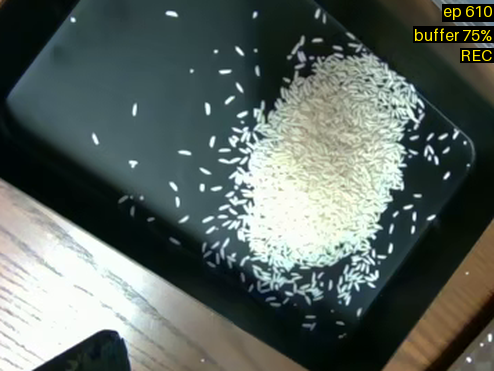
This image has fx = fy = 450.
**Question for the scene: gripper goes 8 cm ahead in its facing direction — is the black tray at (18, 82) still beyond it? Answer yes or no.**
yes

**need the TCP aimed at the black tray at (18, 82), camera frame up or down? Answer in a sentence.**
In the camera picture, the vertical way to aim at the black tray at (18, 82) is up.

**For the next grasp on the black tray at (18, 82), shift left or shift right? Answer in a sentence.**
The lateral correction needed for the black tray at (18, 82) is to the left.

